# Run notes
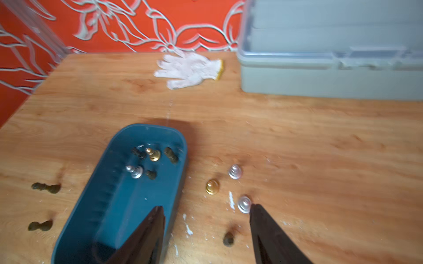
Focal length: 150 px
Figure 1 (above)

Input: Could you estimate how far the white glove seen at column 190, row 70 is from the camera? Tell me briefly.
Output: 453 millimeters, roughly.
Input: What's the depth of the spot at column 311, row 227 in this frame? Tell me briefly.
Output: Roughly 240 millimeters from the viewpoint.
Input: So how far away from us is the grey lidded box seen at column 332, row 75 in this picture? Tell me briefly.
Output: Maybe 284 millimeters.
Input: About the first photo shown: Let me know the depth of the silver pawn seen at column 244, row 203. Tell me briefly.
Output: Depth: 263 millimeters.
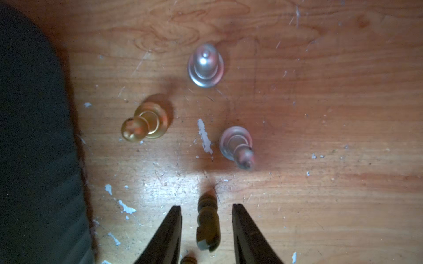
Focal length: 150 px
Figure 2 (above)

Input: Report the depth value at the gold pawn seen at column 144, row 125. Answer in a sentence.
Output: I'd say 82 millimeters.
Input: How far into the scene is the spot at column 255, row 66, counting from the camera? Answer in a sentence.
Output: The depth is 109 millimeters.
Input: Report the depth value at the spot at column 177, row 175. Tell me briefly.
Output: Roughly 124 millimeters from the viewpoint.
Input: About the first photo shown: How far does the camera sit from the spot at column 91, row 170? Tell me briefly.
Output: Approximately 350 millimeters.
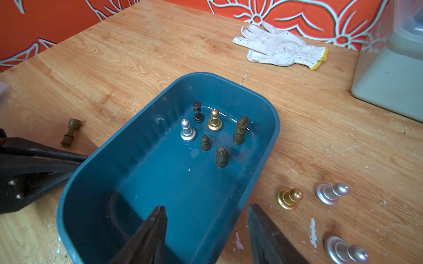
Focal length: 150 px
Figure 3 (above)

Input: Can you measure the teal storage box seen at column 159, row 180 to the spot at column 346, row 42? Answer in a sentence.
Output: I get 539 millimeters.
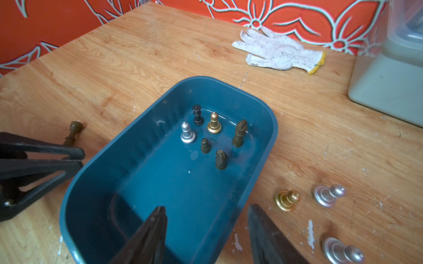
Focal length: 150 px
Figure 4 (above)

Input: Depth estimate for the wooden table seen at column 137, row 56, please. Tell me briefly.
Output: About 410 millimeters.
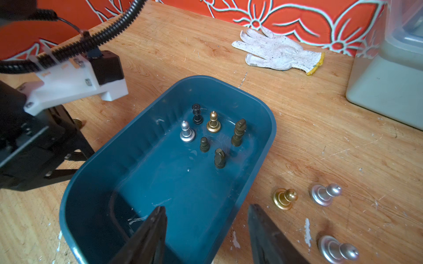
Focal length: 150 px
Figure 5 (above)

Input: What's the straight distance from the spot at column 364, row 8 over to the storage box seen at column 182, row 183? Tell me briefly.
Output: Somewhere around 522 millimeters.
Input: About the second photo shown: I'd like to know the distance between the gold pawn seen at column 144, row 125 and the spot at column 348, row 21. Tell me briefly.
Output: Looks like 153 millimeters.
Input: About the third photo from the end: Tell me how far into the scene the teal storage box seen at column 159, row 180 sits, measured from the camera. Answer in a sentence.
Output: I'd say 216 millimeters.
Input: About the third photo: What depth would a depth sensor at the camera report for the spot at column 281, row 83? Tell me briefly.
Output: About 312 millimeters from the camera.
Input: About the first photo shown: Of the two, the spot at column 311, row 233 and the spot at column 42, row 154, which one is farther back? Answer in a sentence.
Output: It's the spot at column 42, row 154.
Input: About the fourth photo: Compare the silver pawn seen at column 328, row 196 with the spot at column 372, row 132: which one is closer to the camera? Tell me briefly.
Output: The silver pawn seen at column 328, row 196, it seems.
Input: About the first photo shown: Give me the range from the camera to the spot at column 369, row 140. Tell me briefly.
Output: Estimated at 292 millimeters.
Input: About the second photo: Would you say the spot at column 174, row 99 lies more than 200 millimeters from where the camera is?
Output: No.
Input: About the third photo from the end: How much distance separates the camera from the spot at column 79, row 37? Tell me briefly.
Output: Roughly 471 millimeters from the viewpoint.
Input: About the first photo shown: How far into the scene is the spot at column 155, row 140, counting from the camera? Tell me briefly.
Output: 345 millimeters.
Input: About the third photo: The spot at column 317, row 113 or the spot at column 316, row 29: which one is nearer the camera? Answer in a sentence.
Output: That would be the spot at column 317, row 113.
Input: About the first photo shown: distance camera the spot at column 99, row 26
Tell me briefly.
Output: Somewhere near 544 millimeters.
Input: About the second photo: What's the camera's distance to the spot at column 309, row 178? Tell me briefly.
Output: Estimated at 127 millimeters.
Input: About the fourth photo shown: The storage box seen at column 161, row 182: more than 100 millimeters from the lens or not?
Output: Yes.
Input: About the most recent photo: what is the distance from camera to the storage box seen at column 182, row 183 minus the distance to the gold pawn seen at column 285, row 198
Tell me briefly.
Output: 39 millimeters more distance.
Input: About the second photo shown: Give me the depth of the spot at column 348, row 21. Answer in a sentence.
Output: It's roughly 104 millimeters from the lens.
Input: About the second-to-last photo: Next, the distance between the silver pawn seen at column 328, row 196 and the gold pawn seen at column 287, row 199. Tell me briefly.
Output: Estimated: 54 millimeters.
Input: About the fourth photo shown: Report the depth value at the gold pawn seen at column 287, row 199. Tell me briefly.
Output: 183 millimeters or so.
